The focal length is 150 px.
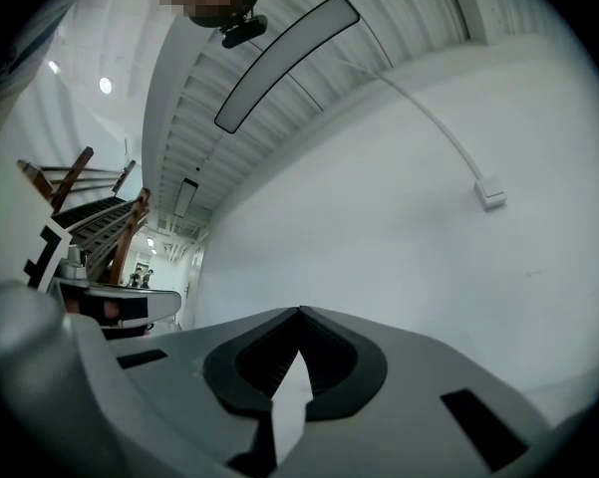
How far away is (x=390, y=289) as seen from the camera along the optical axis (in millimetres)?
422

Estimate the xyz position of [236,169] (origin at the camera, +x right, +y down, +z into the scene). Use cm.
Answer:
(-82.1, -90.1, 176.7)

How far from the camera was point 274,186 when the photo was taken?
1170 millimetres

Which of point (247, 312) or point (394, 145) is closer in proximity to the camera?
point (394, 145)

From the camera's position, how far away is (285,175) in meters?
1.102

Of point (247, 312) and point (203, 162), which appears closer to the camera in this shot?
point (247, 312)

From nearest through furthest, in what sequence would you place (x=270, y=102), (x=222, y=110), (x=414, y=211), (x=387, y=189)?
(x=414, y=211), (x=387, y=189), (x=222, y=110), (x=270, y=102)

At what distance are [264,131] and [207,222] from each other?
2.366 m

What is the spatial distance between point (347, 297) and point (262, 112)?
1.553 meters

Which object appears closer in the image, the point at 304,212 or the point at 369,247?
the point at 369,247

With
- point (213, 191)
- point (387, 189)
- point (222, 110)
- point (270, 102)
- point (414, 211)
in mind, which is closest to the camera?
point (414, 211)

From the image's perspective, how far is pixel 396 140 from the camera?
0.524m

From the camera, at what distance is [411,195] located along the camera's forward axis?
1.456 ft

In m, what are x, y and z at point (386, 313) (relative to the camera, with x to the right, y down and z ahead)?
(0.270, 0.234, 0.407)

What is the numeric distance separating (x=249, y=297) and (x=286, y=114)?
154.6 cm

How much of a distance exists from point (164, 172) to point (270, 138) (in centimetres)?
180.5

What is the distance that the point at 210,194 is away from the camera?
2.283m

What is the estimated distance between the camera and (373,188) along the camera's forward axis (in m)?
0.560

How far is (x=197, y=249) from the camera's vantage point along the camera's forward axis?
9.641 feet

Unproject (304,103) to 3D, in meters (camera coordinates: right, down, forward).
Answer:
(0.042, -1.156, 1.006)

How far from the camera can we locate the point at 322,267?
631mm

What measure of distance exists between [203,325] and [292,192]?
6.248 ft

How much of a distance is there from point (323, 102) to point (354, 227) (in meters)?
1.184
